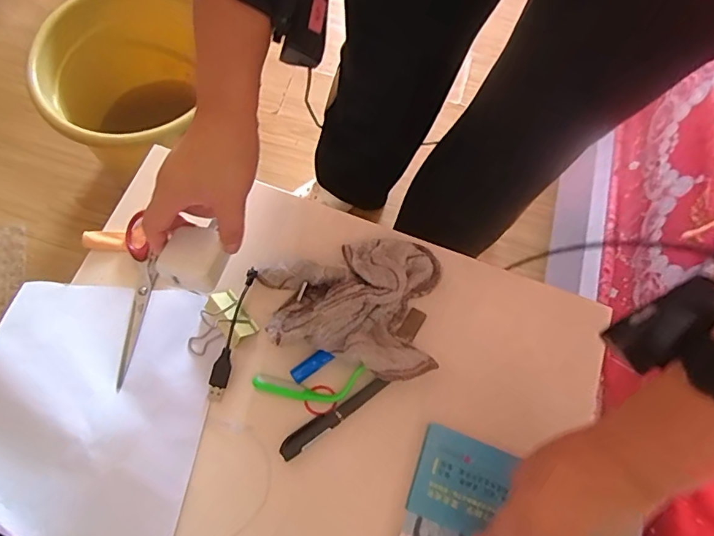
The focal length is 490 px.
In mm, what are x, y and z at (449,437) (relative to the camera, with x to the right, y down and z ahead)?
(74, 141, 421)

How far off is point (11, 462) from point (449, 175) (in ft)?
1.859

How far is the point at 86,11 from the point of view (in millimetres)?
790

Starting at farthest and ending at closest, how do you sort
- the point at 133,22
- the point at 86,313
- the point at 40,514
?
the point at 133,22, the point at 86,313, the point at 40,514

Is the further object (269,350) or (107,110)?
(107,110)

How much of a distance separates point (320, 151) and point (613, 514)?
71.7 centimetres

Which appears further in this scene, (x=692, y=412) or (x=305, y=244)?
(x=305, y=244)

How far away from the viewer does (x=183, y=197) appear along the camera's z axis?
1.148ft

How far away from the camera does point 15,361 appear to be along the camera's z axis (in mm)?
394

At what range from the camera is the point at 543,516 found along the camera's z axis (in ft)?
1.060

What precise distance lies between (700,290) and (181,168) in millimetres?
352

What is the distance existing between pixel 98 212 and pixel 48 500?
75.4 centimetres

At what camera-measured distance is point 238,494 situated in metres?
0.399

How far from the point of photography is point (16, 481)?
0.364 metres

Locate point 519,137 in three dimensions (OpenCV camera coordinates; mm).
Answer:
(178, -147, 588)

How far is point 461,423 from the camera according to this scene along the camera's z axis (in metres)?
0.445

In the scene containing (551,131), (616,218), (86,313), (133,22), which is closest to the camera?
(86,313)

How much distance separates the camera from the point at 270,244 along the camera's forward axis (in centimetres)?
47.0

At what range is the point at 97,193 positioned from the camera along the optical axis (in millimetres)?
979

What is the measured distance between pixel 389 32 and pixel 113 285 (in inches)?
18.43

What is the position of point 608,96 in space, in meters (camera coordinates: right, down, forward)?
(0.240, -0.167, 0.524)

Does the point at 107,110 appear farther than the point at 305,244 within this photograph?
Yes

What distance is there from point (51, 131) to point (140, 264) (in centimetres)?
85.7
